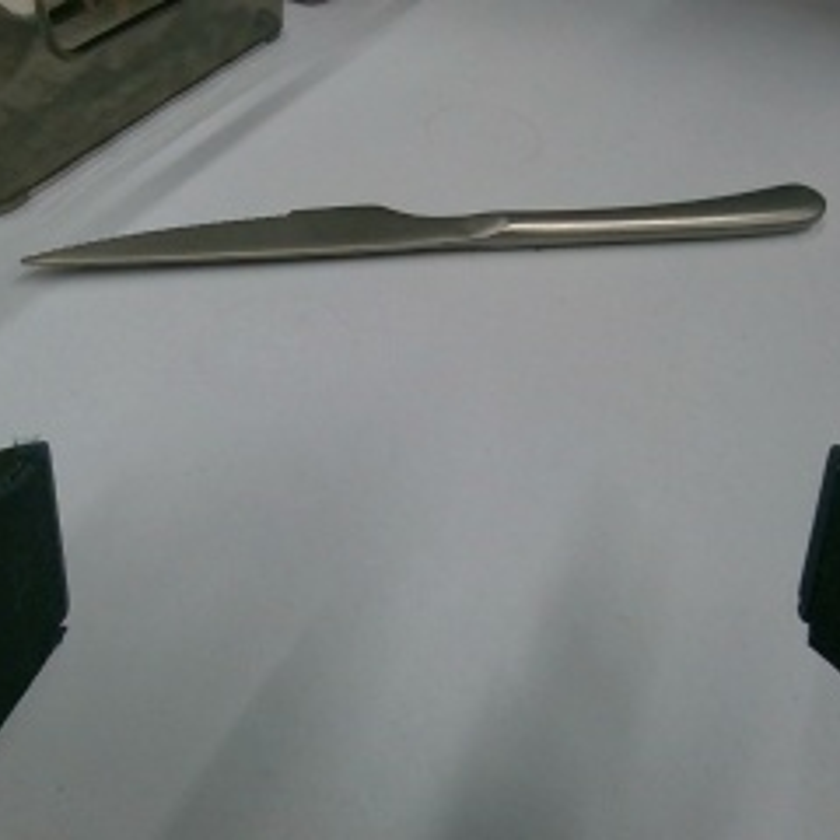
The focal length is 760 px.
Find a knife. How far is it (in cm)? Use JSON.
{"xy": [334, 232], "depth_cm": 21.4}
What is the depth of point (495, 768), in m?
0.132
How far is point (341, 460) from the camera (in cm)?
17.0
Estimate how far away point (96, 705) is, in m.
0.133
